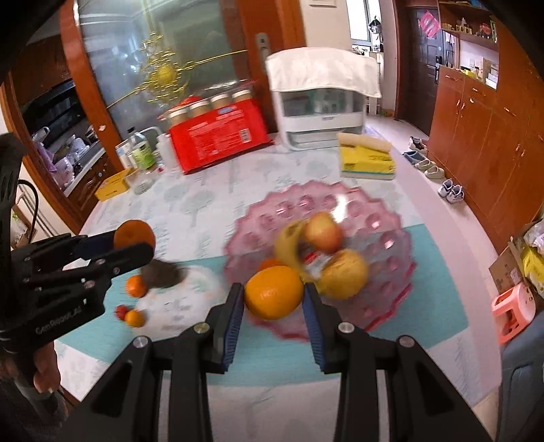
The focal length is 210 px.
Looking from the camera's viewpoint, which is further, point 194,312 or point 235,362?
point 194,312

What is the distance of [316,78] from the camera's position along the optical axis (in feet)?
1.278

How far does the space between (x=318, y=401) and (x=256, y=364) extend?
0.338ft

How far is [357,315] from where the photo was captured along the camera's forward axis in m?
0.235

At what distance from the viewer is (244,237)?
12.85 inches

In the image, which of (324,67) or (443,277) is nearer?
(443,277)

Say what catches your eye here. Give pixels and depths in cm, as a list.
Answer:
- white appliance (323,109): 46.7 cm
- small red fruit (121,311): 30.0 cm
- lighter orange (274,292): 10.7 cm
- yellow tissue pack (367,160): 42.5 cm
- dark avocado (163,272): 32.9 cm
- yellow fruit (343,272): 25.4 cm

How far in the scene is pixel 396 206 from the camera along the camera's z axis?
0.391 meters

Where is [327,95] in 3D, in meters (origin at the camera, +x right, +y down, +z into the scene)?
(0.144, -0.362, 0.440)

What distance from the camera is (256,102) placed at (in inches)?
21.51

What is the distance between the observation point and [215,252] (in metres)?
0.391

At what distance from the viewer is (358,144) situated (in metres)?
0.434

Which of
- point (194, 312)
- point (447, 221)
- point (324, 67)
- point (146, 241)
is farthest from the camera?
point (324, 67)

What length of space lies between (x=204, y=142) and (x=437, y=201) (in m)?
0.648

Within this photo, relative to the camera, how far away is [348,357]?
0.061 m

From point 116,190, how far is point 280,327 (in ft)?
2.600

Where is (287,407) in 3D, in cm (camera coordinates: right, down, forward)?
(2.0, 23.2, 20.5)

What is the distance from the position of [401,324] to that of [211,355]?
11.68 inches
